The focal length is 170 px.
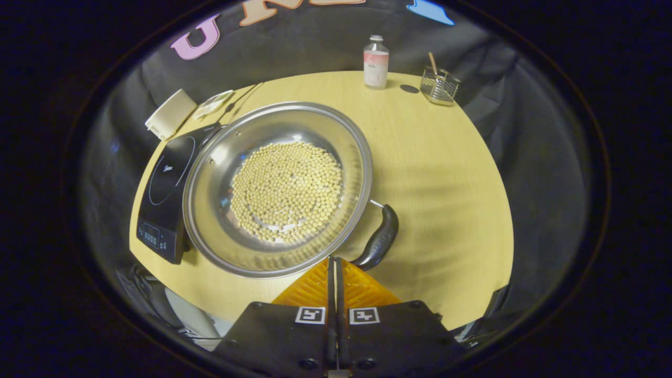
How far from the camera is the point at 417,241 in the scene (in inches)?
7.96

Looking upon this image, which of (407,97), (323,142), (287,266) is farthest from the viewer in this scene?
(407,97)

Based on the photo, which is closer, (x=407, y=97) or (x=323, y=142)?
(x=323, y=142)

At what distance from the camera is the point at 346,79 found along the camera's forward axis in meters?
0.396

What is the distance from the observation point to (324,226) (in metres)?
0.216

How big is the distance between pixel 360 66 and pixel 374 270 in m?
0.626

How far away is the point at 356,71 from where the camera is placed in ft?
1.396

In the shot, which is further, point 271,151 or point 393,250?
point 271,151

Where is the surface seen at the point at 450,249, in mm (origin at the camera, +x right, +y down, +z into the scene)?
(164, 92, 190)

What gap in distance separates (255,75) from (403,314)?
2.355 feet

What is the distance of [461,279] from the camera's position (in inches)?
6.57

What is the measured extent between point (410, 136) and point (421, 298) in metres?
0.305

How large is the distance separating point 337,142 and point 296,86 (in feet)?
1.107

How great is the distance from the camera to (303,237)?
212 mm

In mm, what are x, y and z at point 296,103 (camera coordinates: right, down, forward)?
(-64, -162, 229)

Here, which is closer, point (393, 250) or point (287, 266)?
point (287, 266)

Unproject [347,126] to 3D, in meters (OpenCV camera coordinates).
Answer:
(0.015, -0.098, 0.204)

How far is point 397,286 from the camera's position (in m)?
0.178

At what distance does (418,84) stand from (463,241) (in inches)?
19.86

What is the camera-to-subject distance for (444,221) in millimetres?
208

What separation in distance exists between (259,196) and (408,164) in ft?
0.802

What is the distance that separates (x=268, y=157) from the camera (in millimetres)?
271

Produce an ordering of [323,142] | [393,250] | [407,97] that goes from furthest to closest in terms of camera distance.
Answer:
[407,97]
[323,142]
[393,250]
